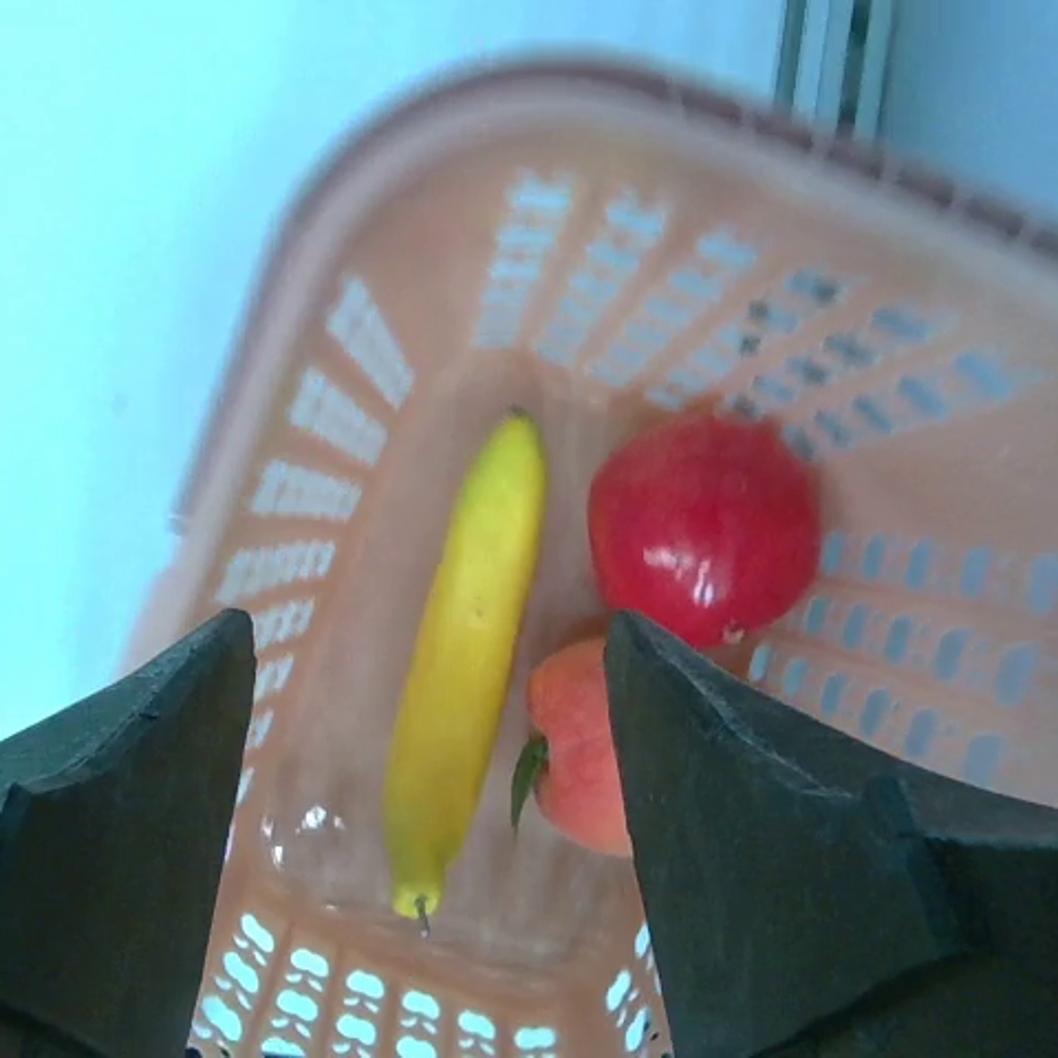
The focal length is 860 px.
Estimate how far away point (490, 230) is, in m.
0.207
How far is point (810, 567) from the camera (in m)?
0.278
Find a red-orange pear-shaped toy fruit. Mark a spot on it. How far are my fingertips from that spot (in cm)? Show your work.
Where the fingertips would meet: pixel (428, 626), depth ≈ 14.9 cm
Red-orange pear-shaped toy fruit: pixel (567, 765), depth ≈ 28.1 cm
Forward = object depth − fingertip depth = 28.1 − 14.9 = 13.2 cm
Right of the fingertips ≈ 4.4 cm
Down from the fingertips ≈ 6.1 cm
Total distance = √(forward² + right² + down²) = √(13.2² + 4.4² + 6.1²) = 15.2 cm
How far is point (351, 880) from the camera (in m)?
0.337
